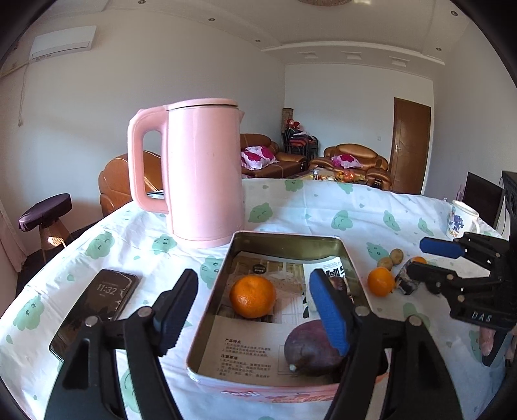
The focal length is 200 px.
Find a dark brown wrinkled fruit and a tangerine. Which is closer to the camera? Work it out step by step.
Dark brown wrinkled fruit: at (309, 353), depth: about 11.2 cm
Tangerine: at (252, 295), depth: about 17.9 cm
Depths: 11.2 < 17.9
Closer to the camera: dark brown wrinkled fruit
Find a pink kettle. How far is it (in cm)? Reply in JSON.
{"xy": [203, 203], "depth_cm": 28.7}
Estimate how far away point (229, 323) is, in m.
0.180
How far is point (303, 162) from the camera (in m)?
3.506
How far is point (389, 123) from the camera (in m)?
3.012
